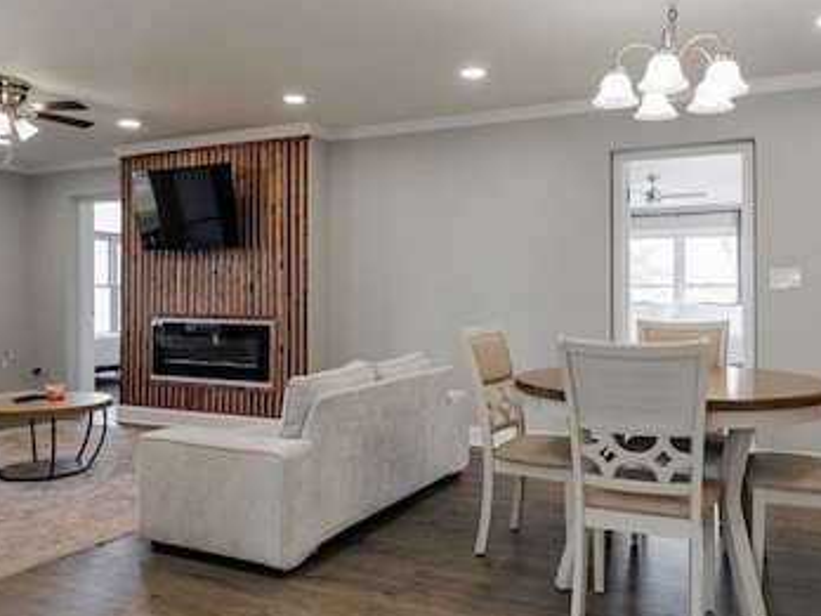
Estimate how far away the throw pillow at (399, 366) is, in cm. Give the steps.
Edge pixels: (373, 372), (431, 359)
Real span: about 32.2 cm
Span in pixels = sqrt((431 - 373)^2 + (372 - 359)^2) = 59 px
Focal length: about 720 px
Depth = focal length * real span / span in pixels = 720 * 32.2 / 59 = 392.9 cm
